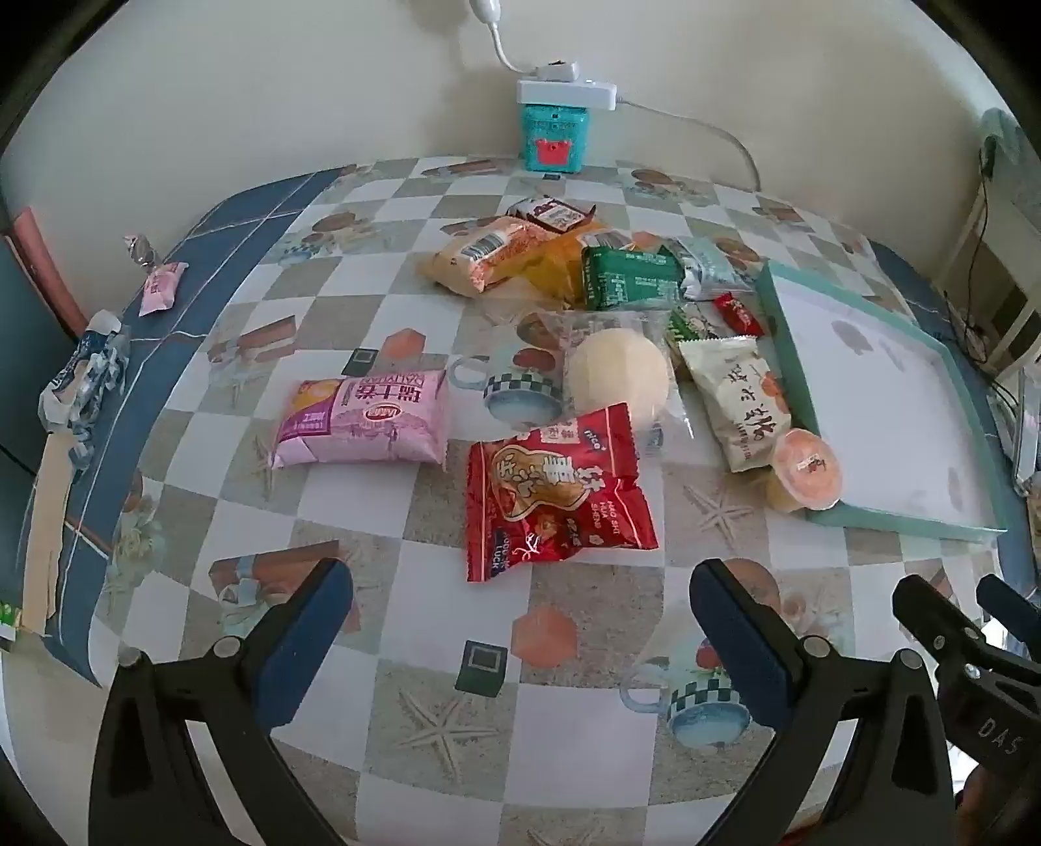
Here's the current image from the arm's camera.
i wonder if the red peanut packet at pixel (551, 492) is wider than 18 centimeters
No.
How wide is the round bun at pixel (616, 365) from the gripper's point of view?
5.7 centimeters.
Between the round bun at pixel (616, 365) and the red peanut packet at pixel (551, 492), how far is it?
7.6 centimeters.
What's the camera depth reading for the pink sachet at pixel (392, 415)?
18.8 centimeters.
What's the depth to the round bun at pixel (616, 365)?
19.4 centimeters.
Let me know the depth of the red peanut packet at pixel (551, 492).
16.2 centimeters.
